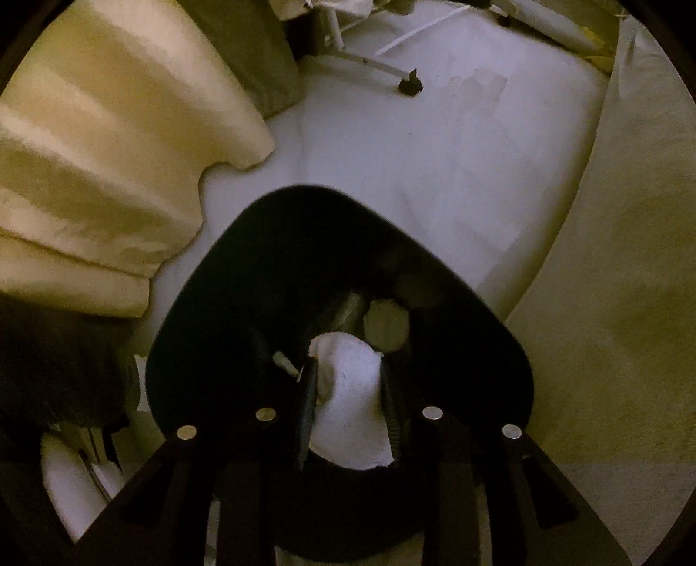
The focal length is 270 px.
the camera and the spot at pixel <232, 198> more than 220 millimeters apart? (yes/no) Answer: Yes
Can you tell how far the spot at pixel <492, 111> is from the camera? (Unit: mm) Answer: The depth of the spot at pixel <492, 111> is 408 millimeters.
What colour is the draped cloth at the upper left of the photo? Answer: Pale yellow
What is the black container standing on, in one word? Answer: Floor
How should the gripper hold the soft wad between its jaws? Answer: Gently, with a light squeeze
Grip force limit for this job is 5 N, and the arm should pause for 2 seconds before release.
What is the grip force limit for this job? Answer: The grip force limit is 5 N.
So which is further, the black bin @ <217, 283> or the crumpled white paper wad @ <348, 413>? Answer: Between the black bin @ <217, 283> and the crumpled white paper wad @ <348, 413>, the one lying at greater depth is the black bin.
